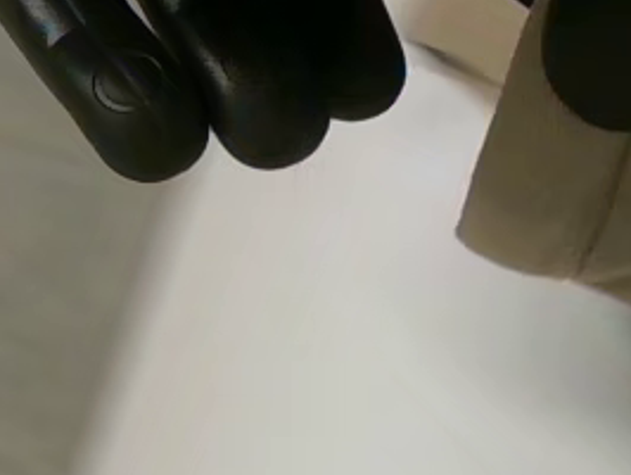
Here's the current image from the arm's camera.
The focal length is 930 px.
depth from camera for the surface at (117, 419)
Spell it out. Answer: six hundred forty-four millimetres
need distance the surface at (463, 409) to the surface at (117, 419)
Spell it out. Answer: three hundred fifty-six millimetres
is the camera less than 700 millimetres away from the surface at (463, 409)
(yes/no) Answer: yes
